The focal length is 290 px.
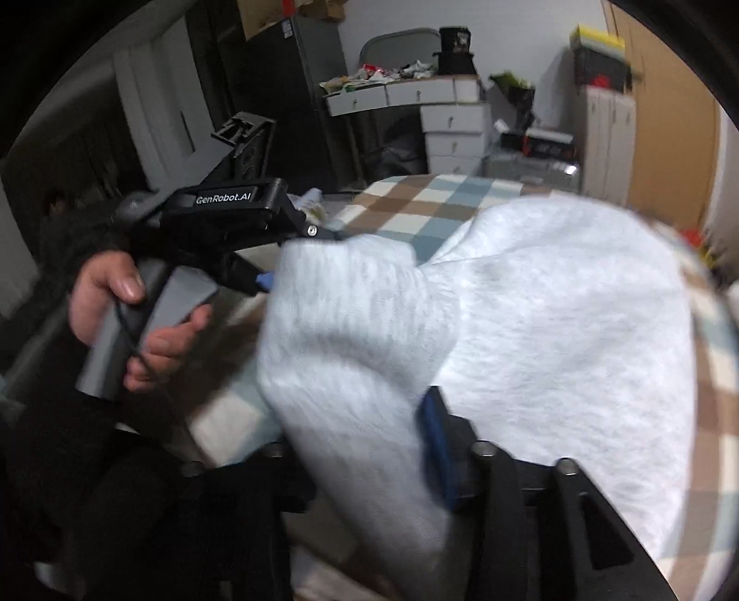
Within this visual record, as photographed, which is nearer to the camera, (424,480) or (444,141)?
(424,480)

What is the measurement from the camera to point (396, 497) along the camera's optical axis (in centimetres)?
7.9

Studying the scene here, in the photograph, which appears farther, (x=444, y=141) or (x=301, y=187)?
(x=301, y=187)

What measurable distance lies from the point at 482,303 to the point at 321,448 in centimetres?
12.8

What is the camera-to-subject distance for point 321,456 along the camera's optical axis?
8.6 centimetres

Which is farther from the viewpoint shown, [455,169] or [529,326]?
[455,169]

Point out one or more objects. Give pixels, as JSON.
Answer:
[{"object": "grey-white sweater", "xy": [554, 324]}]

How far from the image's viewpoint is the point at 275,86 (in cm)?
133.8

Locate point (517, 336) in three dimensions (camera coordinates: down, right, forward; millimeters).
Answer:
(9, 78, 149)

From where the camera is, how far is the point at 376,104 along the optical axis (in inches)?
49.66

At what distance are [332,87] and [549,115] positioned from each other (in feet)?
4.411

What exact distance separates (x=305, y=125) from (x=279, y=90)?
0.345 m

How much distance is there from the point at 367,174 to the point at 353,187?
14.0 centimetres

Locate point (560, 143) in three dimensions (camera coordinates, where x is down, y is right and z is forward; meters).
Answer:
(-0.754, 0.771, 0.867)

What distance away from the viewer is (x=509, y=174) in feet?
3.532

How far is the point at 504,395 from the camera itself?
124 millimetres

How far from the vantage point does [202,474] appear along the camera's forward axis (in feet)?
0.211

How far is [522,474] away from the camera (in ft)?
0.225
